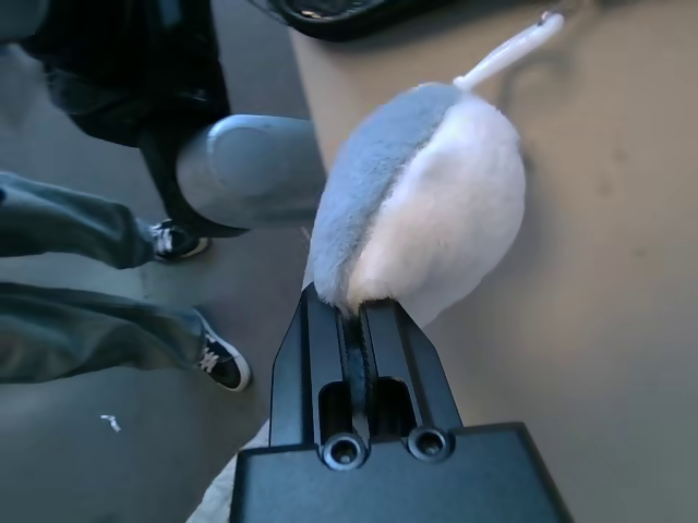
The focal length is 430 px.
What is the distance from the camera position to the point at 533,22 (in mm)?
174

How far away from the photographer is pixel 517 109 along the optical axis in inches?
6.82

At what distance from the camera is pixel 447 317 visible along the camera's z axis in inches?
7.41

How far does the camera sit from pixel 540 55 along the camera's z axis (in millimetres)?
170
